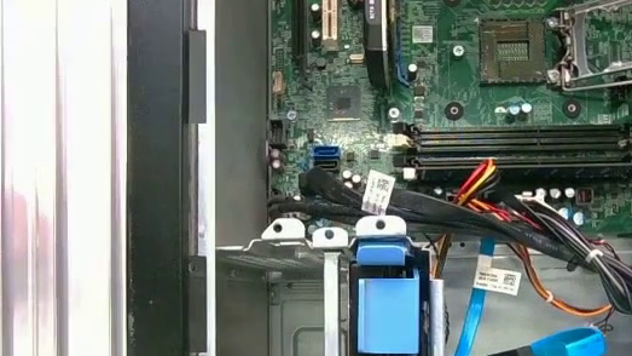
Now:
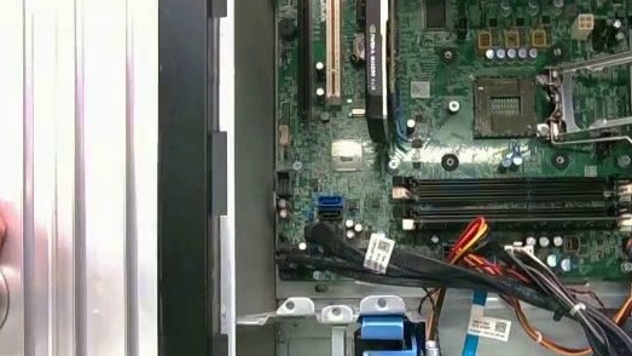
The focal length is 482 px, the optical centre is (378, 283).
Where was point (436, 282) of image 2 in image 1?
[440, 227]
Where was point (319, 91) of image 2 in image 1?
[315, 34]
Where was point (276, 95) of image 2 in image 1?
[269, 40]
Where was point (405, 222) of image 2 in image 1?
[406, 171]
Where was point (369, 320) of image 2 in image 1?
[366, 244]
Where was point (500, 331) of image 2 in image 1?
[509, 284]
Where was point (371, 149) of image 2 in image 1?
[370, 97]
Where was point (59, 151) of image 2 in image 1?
[40, 104]
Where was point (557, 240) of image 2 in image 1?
[569, 191]
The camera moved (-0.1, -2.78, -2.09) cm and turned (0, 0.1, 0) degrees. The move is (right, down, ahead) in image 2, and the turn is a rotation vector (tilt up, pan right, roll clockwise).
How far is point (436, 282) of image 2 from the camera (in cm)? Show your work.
Same point in image 1: (440, 227)
Lens distortion: small
With the camera's turn undone = (440, 227) rotated by (0, -0.1, 0) degrees = (439, 227)
Parallax in y = 227 - 282 = -55 px
Pixels from centre = 227 - 283 = -56 px
Depth = (focal length × move down - pixels from centre × move ahead) / parallax = (482 × (-2.78) - (-56) × (-2.09)) / (-55) = (-1339.96 - 117.04) / (-55) = -1457 / (-55) = 26.5 cm
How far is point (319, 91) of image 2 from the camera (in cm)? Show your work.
Same point in image 1: (315, 34)
Lens distortion: small
With the camera's turn undone = (315, 34) rotated by (0, -0.1, 0) degrees = (314, 34)
Parallax in y = 34 - 91 = -57 px
Pixels from centre = 34 - 283 = -249 px
Depth = (focal length × move down - pixels from centre × move ahead) / parallax = (482 × (-2.78) - (-249) × (-2.09)) / (-57) = (-1339.96 - 520.41) / (-57) = -1860.37 / (-57) = 32.6 cm
